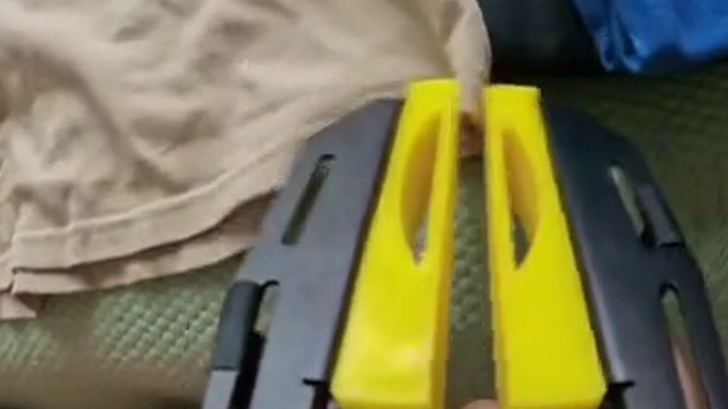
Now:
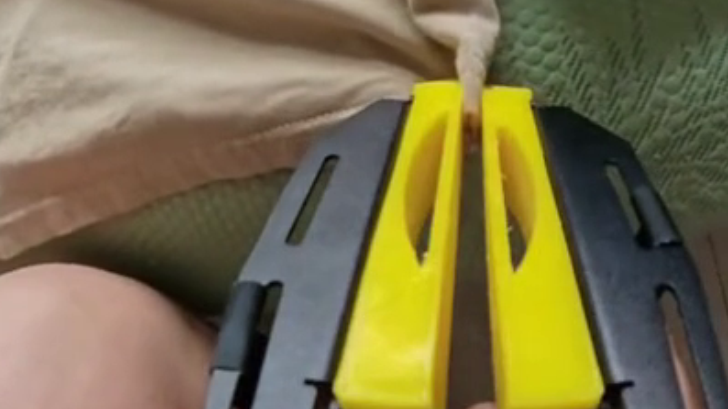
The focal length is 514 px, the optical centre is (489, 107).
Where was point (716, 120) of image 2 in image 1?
out of view
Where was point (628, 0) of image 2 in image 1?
[710, 161]
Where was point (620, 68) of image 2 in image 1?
[703, 232]
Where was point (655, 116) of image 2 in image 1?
out of view
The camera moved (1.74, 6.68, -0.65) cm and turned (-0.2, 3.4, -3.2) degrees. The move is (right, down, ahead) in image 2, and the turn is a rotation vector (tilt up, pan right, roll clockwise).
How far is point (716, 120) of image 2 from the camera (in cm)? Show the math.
Match in image 1: out of view, so can't triangulate
Depth by eye ≈ 20.4 cm
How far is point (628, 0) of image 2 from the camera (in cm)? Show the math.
Match in image 1: (710, 161)
Lens distortion: too large to triangulate
Depth by eye ≈ 19.8 cm
